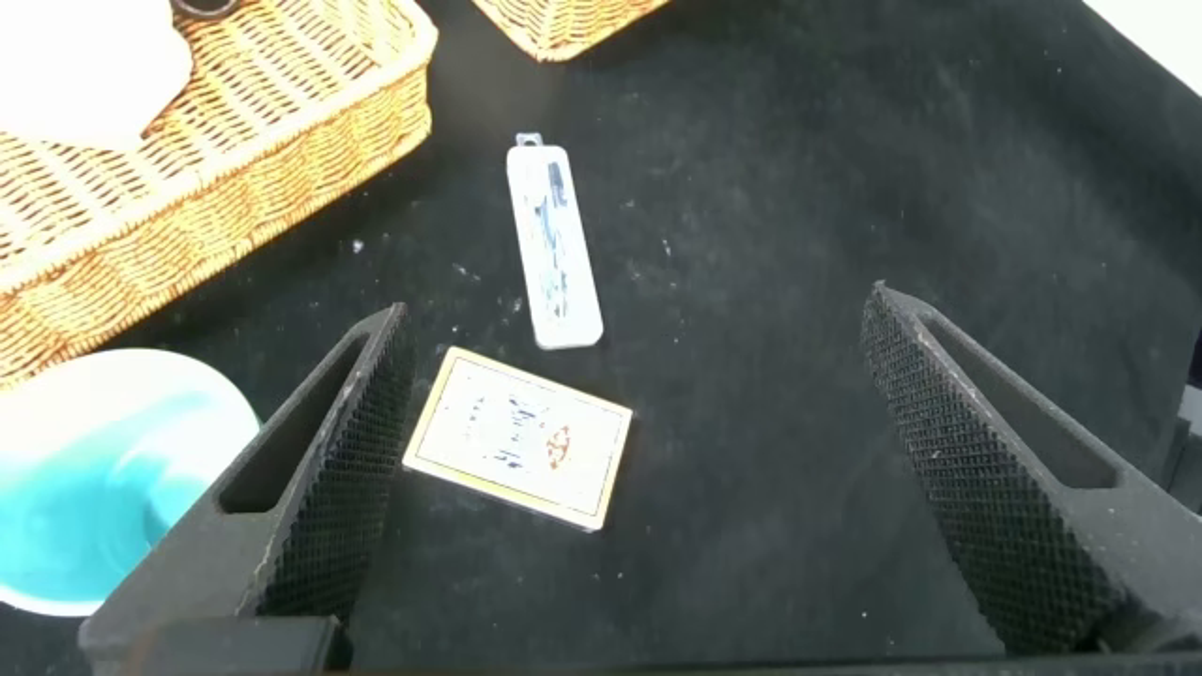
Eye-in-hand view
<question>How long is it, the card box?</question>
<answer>9.7 cm</answer>
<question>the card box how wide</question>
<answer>6.1 cm</answer>
